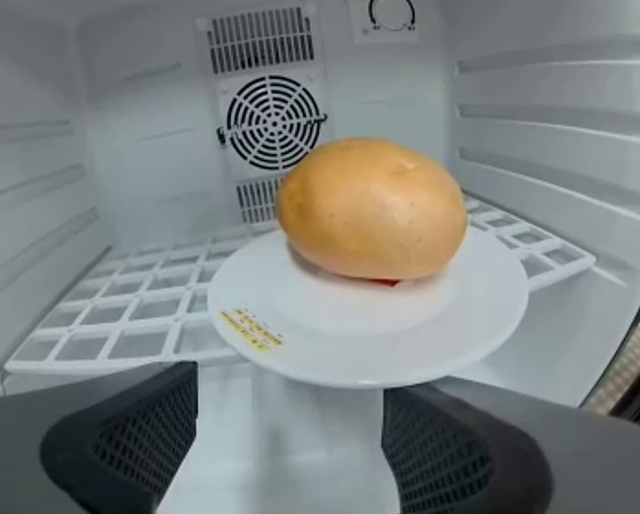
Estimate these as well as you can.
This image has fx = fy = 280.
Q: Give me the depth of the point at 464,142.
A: 9.6 inches
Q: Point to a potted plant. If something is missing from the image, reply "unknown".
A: unknown
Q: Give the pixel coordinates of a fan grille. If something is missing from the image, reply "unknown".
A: 272,116
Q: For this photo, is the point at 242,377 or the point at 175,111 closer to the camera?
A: the point at 175,111
